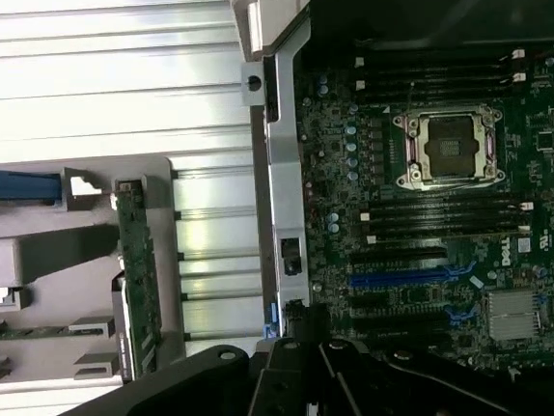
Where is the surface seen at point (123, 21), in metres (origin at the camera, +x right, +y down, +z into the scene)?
(-0.147, -0.178, 0.362)

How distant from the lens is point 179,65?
0.363m

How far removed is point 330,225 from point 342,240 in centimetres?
1.8

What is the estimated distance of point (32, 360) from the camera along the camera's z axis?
0.368 meters

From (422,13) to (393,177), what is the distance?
0.443ft

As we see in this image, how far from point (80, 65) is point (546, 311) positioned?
0.503 meters

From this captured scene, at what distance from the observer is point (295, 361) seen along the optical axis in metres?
0.099

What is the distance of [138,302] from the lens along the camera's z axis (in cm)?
30.3

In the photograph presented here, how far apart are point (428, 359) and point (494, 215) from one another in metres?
0.295

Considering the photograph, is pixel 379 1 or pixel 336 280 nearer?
pixel 379 1

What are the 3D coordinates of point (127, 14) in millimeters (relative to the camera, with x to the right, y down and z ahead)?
(-142, -184, 362)

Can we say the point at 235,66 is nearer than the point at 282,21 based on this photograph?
No

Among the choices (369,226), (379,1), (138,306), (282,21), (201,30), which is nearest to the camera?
(282,21)

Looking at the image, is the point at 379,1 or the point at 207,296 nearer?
the point at 379,1

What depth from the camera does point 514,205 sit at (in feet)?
1.131

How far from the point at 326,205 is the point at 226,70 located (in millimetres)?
159

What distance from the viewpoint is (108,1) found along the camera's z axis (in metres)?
0.362

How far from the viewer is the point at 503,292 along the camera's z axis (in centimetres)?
34.1

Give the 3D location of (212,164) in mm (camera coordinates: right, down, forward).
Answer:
(-61, -42, 366)

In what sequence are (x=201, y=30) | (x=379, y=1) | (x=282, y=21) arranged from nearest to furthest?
(x=282, y=21), (x=379, y=1), (x=201, y=30)

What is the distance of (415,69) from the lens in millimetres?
342

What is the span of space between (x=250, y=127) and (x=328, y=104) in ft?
0.252

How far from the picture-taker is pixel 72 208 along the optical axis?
0.332 metres
